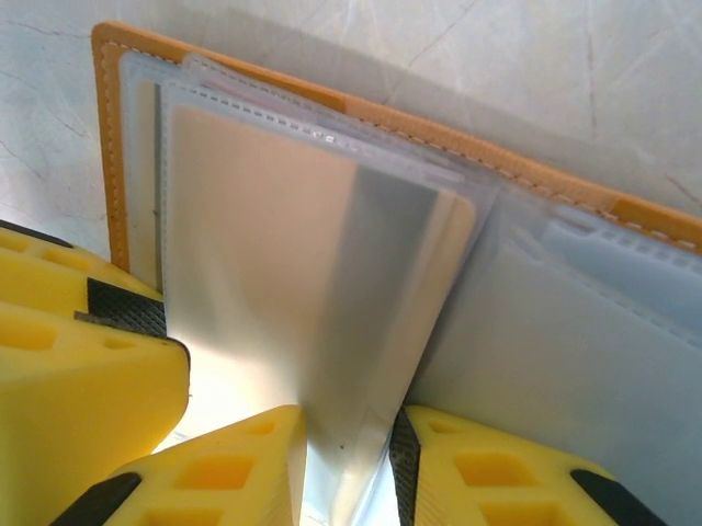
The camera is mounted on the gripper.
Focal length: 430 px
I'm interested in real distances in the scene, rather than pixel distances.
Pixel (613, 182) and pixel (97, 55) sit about 10.1 cm from each other.
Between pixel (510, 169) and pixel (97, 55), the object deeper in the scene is pixel (97, 55).
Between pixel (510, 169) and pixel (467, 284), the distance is 1.9 cm.
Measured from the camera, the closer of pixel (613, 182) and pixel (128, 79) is pixel (613, 182).
